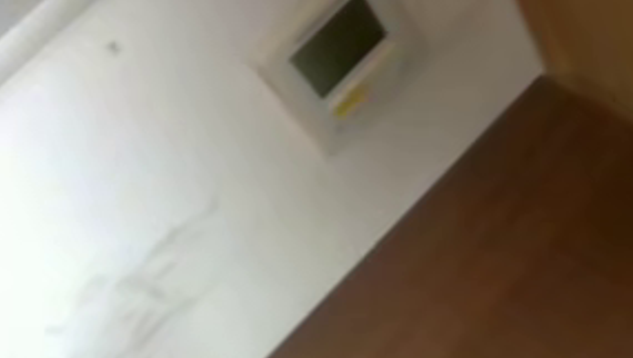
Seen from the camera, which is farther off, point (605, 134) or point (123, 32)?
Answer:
point (605, 134)
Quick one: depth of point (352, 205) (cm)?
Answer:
71 centimeters
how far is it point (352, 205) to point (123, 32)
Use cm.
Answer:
28 centimeters
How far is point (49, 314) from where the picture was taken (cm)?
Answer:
59 centimeters
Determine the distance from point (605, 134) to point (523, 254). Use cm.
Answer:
15 centimeters
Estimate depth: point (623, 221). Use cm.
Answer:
62 centimeters
